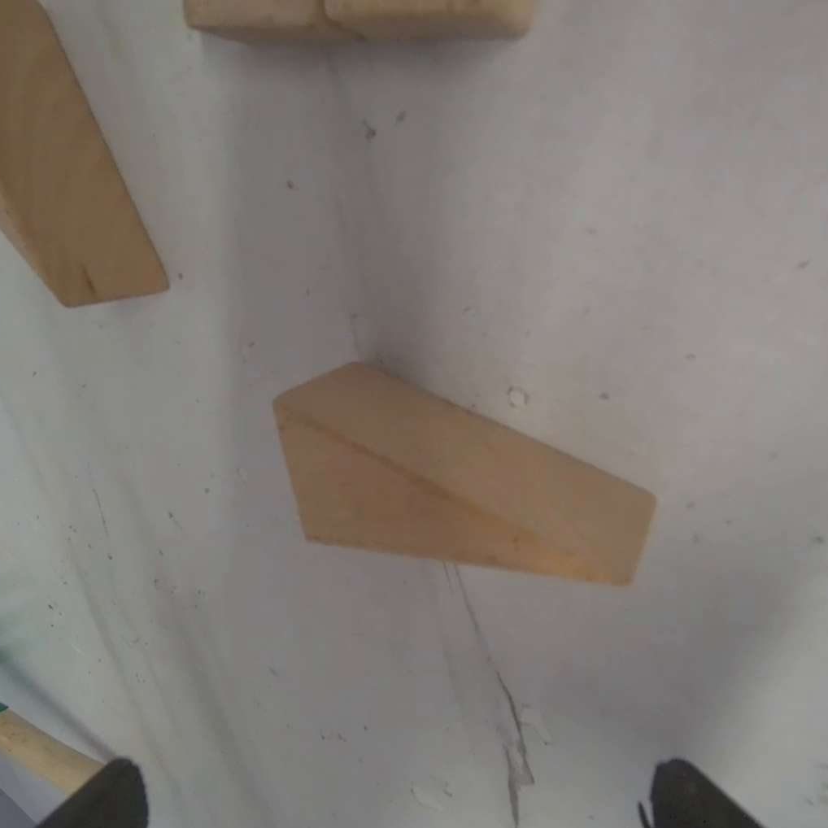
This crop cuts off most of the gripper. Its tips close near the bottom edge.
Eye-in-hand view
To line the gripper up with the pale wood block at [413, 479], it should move 1 mm right and 48 mm up.
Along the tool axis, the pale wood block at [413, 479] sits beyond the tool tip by 17 mm.
